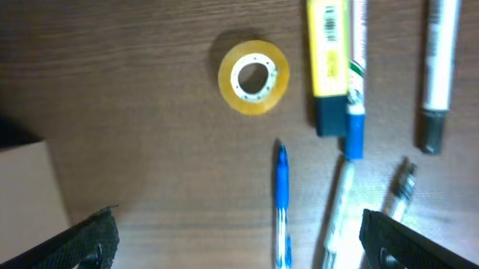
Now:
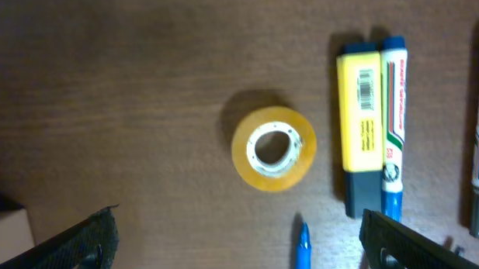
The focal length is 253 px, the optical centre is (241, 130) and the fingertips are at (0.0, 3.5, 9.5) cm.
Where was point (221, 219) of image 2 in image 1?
[212, 145]
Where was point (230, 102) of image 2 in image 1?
[217, 41]
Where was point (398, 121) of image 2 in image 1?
[359, 51]
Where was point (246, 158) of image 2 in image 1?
[231, 87]
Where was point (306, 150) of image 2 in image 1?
[280, 77]
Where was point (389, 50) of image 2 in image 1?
out of view
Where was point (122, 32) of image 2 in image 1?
out of view
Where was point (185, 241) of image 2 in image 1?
[181, 166]
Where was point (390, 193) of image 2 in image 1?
[353, 115]
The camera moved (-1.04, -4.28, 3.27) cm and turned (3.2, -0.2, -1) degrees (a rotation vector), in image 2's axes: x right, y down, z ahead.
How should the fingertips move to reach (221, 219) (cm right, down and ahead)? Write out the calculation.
In image 1: (212, 145)
Lens distortion: small
Corrected for the turn = (212, 145) rotated by (-3.2, 0.2, 1) degrees = (212, 159)
Shift in y = 159 - 219 = -60 px
Pixels from centre = 159 - 130 = 29 px
Depth = (focal length * move down - pixels from centre * move ahead) / shift = (253 * (-4.28) - 29 * 3.27) / (-60) = (-1082.84 - 94.83) / (-60) = -1177.67 / (-60) = 19.6 cm
Right of the camera = (x - centre x) * depth / focal length = (221 - 241) * 19.6 / 253 = -1.5 cm
Down from the camera = (y - centre y) * depth / focal length = (219 - 130) * 19.6 / 253 = 6.9 cm
Offset = (right, down, depth) - fingertips = (-1.5, 6.9, 19.6) - (0.0, 3.5, 9.5) = (-1.5, 3.4, 10.1) cm
Would closing now pinch that exact spot? no
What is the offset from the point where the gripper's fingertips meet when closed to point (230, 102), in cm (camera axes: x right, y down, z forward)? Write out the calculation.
In image 1: (217, 41)
Lens distortion: small
Corrected for the turn = (217, 41) rotated by (-3.2, 0.2, 1) degrees = (220, 56)
Shift in y = 56 - 102 = -46 px
Pixels from centre = 56 - 130 = -74 px
Depth = (focal length * move down - pixels from centre * move ahead) / shift = (253 * (-4.28) - (-74) * 3.27) / (-46) = (-1082.84 - (-241.98)) / (-46) = -840.86 / (-46) = 18.3 cm
Right of the camera = (x - centre x) * depth / focal length = (230 - 241) * 18.3 / 253 = -0.8 cm
Down from the camera = (y - centre y) * depth / focal length = (102 - 130) * 18.3 / 253 = -2.0 cm
Offset = (right, down, depth) - fingertips = (-0.8, -2.0, 18.3) - (0.0, 3.5, 9.5) = (-0.8, -5.5, 8.8) cm
Would closing now pinch that exact spot? no
